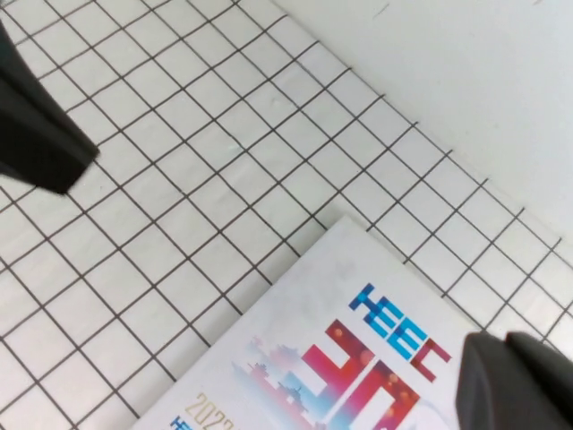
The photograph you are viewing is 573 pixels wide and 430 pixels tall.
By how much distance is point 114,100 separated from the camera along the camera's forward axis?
1.841 ft

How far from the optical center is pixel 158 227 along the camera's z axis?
0.52m

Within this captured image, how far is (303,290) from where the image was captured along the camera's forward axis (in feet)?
1.64

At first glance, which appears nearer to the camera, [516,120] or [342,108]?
[516,120]

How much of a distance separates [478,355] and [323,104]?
1.704 ft

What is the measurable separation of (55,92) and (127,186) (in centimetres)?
12.8

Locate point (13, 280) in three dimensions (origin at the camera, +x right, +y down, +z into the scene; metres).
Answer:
(-0.235, 0.047, 0.476)

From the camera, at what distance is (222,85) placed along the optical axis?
58.9 centimetres

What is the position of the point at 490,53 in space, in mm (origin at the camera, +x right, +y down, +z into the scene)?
(178, -151, 475)

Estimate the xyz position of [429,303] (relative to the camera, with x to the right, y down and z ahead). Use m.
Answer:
(0.136, 0.072, 0.514)

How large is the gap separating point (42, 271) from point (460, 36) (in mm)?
424

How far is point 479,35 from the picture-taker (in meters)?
0.47

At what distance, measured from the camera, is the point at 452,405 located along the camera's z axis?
0.48m

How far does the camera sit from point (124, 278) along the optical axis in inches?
19.36

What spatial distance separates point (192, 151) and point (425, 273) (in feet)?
0.87

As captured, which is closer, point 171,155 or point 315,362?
point 315,362

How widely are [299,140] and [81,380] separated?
0.31 m

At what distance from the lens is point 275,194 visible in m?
0.55

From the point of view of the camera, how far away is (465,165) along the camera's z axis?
0.59 meters

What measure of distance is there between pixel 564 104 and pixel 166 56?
1.294 feet
